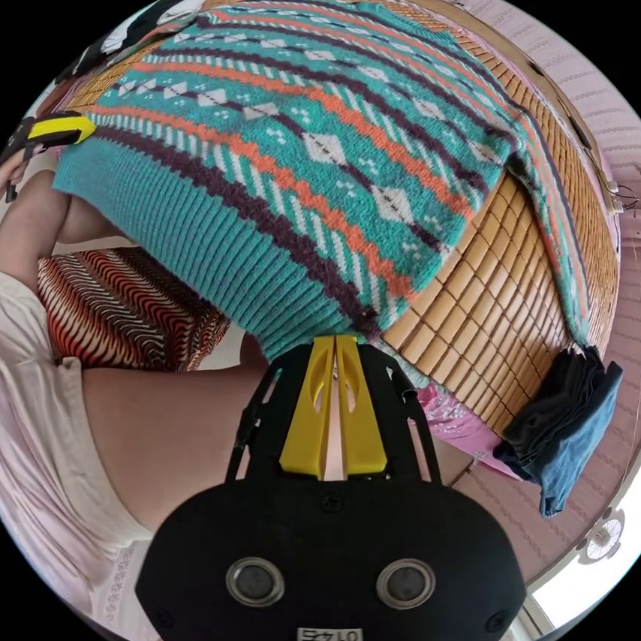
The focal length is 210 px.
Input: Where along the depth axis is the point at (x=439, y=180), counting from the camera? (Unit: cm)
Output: Approximately 15.4 centimeters.
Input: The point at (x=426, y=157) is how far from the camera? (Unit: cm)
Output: Approximately 15.1 centimeters.
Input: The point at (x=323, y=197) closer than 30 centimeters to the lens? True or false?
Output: True.
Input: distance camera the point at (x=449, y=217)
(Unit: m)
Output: Approximately 0.155 meters.
